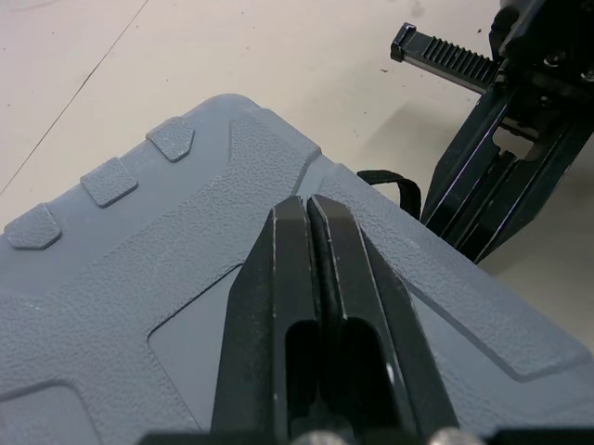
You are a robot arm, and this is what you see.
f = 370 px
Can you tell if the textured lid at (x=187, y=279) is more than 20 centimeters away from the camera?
No
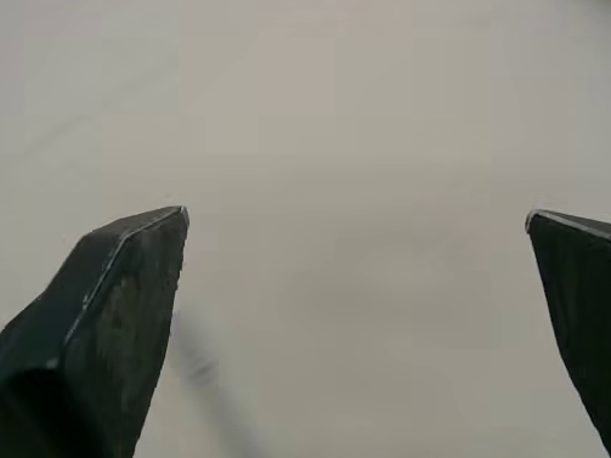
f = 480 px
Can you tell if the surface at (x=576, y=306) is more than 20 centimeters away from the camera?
No
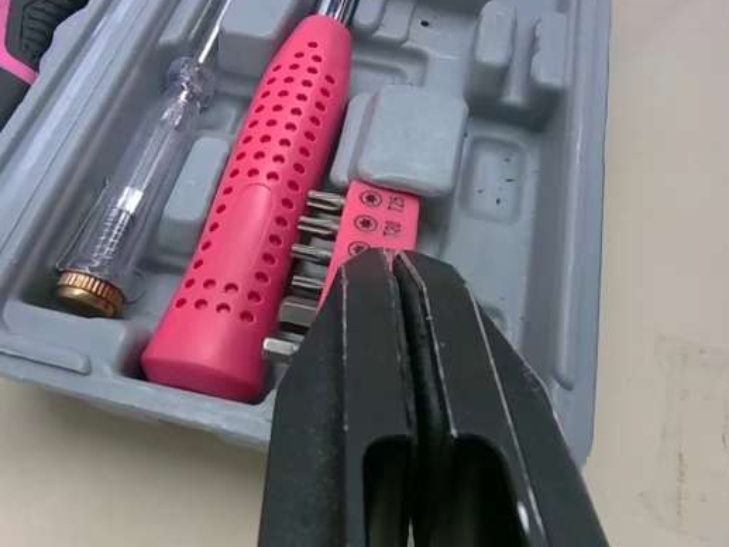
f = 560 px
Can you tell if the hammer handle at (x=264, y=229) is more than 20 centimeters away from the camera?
No
